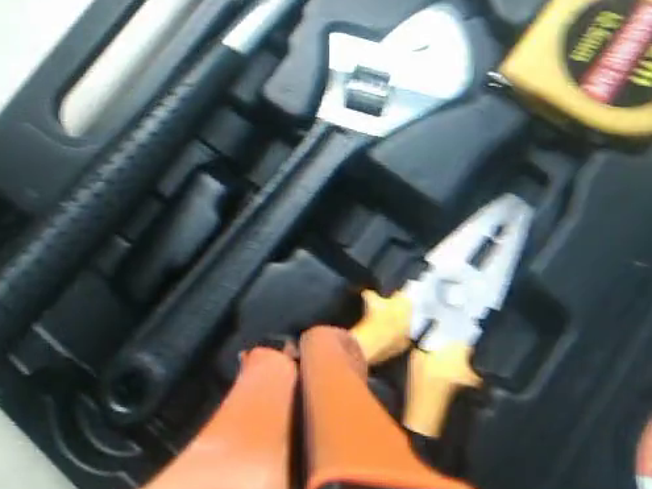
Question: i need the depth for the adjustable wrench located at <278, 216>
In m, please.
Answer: 0.228

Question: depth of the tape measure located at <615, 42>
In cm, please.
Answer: 22.1

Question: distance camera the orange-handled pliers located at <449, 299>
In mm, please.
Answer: 221

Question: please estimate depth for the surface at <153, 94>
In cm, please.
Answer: 23.8

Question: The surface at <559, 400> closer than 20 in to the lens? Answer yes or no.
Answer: Yes.

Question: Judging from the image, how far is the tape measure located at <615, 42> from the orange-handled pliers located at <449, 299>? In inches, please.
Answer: 4.1

